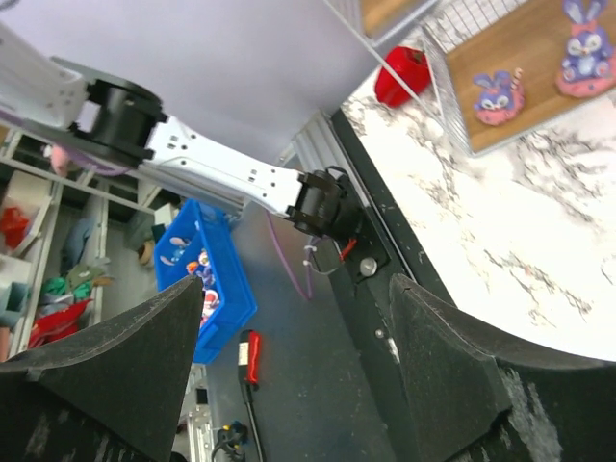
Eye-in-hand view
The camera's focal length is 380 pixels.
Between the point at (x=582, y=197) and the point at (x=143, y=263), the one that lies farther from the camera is the point at (x=143, y=263).
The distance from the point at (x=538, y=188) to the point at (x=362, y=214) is 0.253 meters.
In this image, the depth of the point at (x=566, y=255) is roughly 0.404 meters.
